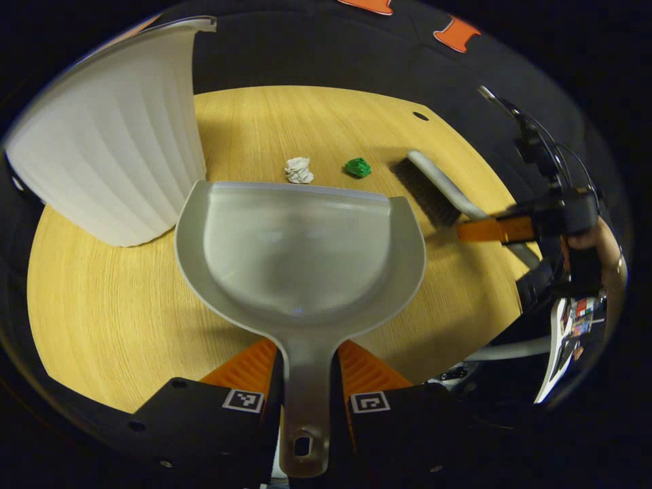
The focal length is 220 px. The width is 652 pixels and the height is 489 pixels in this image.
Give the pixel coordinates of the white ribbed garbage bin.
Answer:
(111, 146)

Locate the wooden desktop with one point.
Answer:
(107,305)

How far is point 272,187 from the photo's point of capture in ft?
0.559

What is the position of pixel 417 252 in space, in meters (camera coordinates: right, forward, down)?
(0.071, 0.159, 0.007)

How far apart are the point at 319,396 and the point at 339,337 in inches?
1.69

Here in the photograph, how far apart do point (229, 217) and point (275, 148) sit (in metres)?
0.248

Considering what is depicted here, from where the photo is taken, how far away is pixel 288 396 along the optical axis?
86 millimetres

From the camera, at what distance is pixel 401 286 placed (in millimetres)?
151

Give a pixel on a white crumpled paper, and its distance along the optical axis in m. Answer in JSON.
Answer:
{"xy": [298, 170], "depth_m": 0.302}

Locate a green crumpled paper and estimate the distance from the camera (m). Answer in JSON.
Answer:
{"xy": [357, 167], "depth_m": 0.339}

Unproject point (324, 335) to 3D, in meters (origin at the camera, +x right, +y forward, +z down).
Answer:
(0.000, 0.122, 0.063)

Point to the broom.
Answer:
(437, 193)

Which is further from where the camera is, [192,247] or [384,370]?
[192,247]

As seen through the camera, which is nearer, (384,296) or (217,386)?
(217,386)

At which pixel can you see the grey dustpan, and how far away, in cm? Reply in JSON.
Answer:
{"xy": [300, 252], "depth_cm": 17.0}

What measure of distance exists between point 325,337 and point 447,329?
0.250 m

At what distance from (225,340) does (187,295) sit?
0.239 ft

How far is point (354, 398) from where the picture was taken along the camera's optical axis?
2.62 inches

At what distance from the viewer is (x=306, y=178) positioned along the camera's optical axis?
32.2 cm

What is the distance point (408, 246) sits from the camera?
0.554 ft

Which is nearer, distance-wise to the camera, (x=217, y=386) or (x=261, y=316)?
(x=217, y=386)

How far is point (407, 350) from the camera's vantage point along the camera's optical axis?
24.1 cm

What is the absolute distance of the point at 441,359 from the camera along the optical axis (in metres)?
0.245
